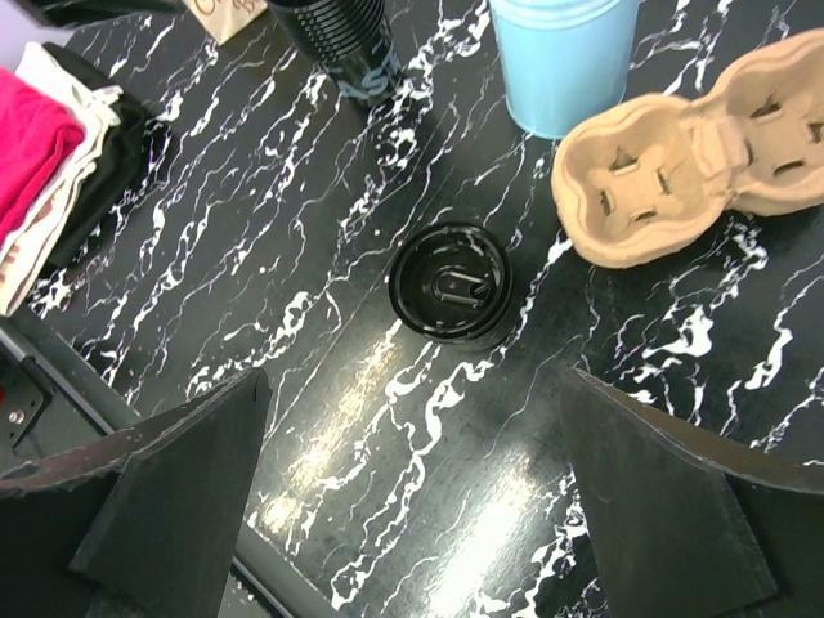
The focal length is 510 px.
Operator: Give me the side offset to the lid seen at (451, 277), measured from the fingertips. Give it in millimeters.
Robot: Right 28mm
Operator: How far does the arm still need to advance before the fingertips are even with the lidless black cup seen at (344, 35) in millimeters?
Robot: 348mm
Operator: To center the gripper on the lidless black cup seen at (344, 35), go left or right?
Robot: Left
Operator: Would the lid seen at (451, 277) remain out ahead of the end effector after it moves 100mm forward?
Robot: Yes
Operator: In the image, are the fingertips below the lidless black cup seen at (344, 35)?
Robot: Yes
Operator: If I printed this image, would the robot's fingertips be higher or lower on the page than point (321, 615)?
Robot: Higher
